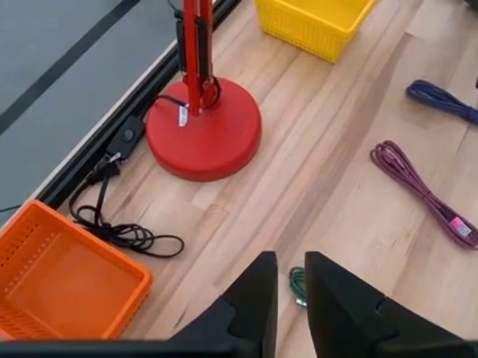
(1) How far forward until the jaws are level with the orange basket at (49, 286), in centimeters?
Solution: 24.5cm
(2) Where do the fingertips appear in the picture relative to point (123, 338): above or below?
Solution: Above
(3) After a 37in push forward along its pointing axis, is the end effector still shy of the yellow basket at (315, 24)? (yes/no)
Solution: No
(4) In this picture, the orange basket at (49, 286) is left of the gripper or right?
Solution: Left
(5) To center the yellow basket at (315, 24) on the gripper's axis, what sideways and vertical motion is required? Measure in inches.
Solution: 2.4in right and 4.6in up
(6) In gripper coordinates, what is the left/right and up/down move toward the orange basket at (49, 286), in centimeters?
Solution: 24.1cm left and 16.1cm down
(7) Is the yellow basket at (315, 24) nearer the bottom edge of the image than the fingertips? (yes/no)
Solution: No
